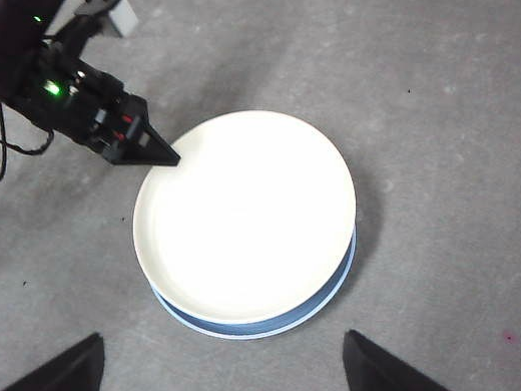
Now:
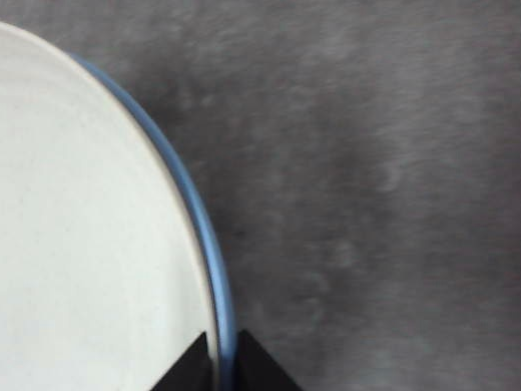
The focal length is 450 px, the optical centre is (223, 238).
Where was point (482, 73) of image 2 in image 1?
[438, 151]
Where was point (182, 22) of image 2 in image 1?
[293, 94]
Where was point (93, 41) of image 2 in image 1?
[239, 90]
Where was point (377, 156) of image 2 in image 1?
[382, 176]
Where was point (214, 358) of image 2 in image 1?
on the gripper
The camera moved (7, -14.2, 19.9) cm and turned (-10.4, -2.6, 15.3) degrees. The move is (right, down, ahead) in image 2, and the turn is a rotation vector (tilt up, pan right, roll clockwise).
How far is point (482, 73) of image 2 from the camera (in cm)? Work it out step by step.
Same point in image 1: (438, 151)
Lens distortion: small
With the camera's turn undone = (438, 151) rotated by (10.4, 2.6, -15.3) degrees = (434, -3)
Disparity in y = -3 − 73 = -76 px
Pixels from centre = -3 − 238 = -241 px
Depth = (focal length × move down − pixels from centre × move ahead) / disparity = (450 × (-14.2) − (-241) × 19.9) / (-76) = (-6390 − (-4795.9)) / (-76) = -1594.1 / (-76) = 21.0 cm
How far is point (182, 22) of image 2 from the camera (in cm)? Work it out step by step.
Same point in image 1: (293, 94)
Lens distortion: small
With the camera's turn undone = (293, 94) rotated by (10.4, 2.6, -15.3) degrees = (265, -21)
Disparity in x = 265 − 182 = 83 px
Pixels from centre = 265 − 223 = 42 px
Depth = (focal length × move right − pixels from centre × move ahead) / disparity = (450 × 7 − 42 × 19.9) / 83 = (3150 − 835.8) / 83 = 2314.2 / 83 = 27.9 cm
